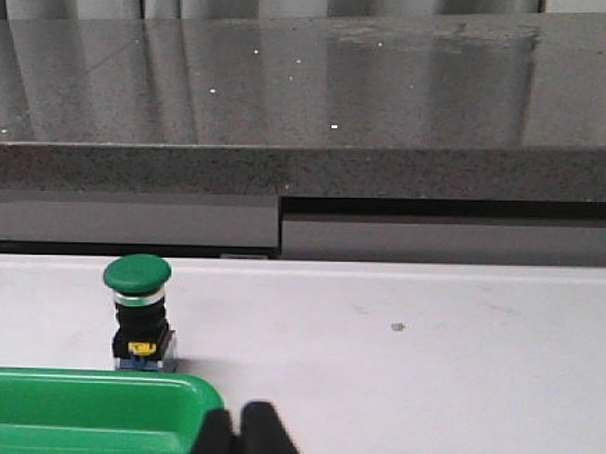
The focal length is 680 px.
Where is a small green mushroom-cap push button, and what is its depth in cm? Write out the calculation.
Location: (135, 273)
Endpoints: (103, 274), (170, 274)
Apparent size = 170 - 103 = 67 px
Real size ~ 3.7 cm
Depth = focal length * real size / apparent size = 680 * 3.7 / 67 = 37.6 cm
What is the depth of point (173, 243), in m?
0.57
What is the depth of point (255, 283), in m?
0.52
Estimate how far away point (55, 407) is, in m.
0.38
